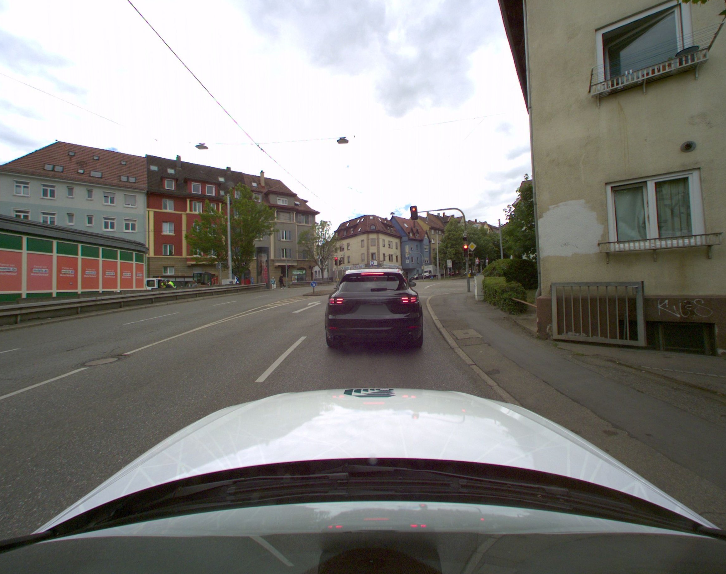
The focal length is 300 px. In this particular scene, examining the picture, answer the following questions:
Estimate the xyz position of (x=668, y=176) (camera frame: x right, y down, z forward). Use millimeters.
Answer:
(5320, -1910, 5193)

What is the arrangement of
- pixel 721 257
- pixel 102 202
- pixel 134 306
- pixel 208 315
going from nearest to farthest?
pixel 721 257 < pixel 208 315 < pixel 134 306 < pixel 102 202

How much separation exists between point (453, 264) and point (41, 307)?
203ft

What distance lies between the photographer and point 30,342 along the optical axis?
25.4ft

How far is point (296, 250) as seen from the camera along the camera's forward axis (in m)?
52.7

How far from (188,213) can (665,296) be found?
51736mm

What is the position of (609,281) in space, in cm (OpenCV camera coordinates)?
(448, -11, 552)

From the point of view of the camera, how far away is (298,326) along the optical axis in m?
8.73

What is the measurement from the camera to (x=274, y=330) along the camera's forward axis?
8408mm

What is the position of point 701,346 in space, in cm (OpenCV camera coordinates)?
(564, 97, 510)

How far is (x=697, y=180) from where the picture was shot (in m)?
4.98

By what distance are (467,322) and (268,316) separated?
690 cm

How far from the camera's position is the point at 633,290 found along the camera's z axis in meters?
5.32

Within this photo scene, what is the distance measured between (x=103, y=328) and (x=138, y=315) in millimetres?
3211

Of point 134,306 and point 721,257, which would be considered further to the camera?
point 134,306

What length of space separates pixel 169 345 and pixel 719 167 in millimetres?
10696

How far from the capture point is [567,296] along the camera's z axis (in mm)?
6029

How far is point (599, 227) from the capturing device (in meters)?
5.72

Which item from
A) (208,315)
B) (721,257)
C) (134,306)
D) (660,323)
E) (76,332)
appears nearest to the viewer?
(721,257)

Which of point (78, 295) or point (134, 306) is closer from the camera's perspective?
point (78, 295)

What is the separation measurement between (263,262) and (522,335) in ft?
103

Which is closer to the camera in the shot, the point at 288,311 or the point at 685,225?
the point at 685,225

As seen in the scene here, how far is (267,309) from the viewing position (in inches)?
513
